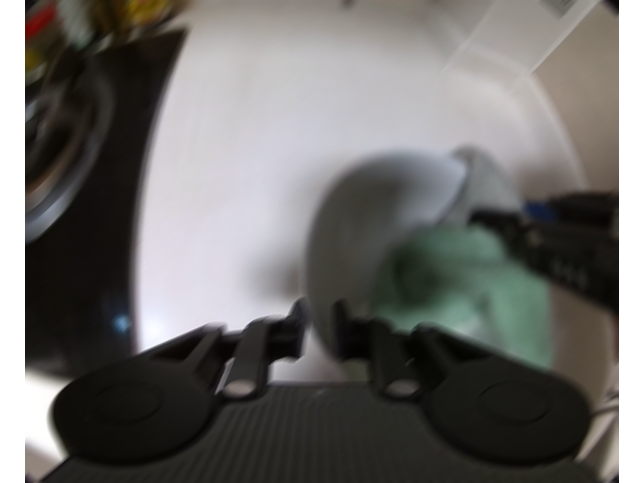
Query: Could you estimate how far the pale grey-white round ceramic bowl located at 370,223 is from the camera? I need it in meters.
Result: 0.177 meters
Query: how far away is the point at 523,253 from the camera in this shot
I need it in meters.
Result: 0.145 meters
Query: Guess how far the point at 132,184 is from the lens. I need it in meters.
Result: 0.194 meters
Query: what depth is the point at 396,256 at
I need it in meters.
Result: 0.185 meters
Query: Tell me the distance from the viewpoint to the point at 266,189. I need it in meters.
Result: 0.224 meters
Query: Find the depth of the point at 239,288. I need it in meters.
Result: 0.198 meters
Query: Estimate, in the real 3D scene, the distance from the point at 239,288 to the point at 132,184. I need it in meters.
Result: 0.132 meters
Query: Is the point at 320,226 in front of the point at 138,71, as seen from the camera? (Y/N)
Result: Y
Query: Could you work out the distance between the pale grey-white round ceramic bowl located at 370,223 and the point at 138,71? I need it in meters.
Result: 0.312 meters
